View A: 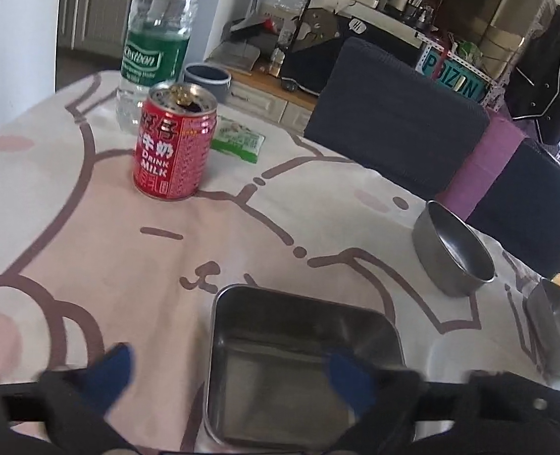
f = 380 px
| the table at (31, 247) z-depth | 0.242 metres |
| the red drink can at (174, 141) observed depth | 0.289 metres |
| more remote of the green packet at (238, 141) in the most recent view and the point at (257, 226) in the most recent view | the green packet at (238, 141) in the most recent view |
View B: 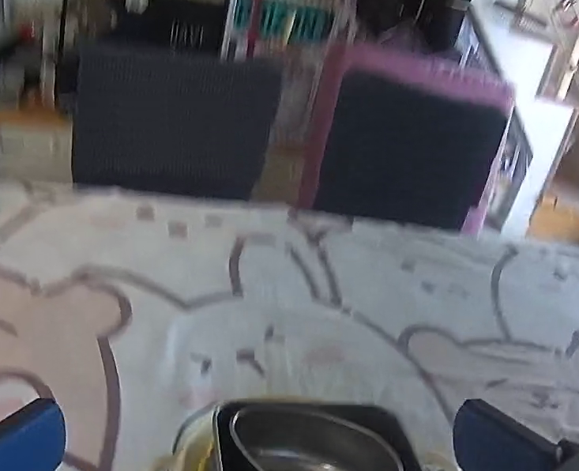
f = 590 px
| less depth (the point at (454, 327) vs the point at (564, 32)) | the point at (454, 327) |
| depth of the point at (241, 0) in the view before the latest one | 1.920 metres |
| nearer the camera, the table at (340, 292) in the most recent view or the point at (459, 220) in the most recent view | the table at (340, 292) in the most recent view |
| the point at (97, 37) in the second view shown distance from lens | 2.055 metres |
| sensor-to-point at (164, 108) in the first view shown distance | 0.279 metres |
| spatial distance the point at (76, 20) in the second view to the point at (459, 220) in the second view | 1.571 metres |
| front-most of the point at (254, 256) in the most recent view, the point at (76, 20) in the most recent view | the point at (254, 256) in the most recent view |
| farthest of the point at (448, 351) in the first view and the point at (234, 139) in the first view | the point at (234, 139) in the first view |
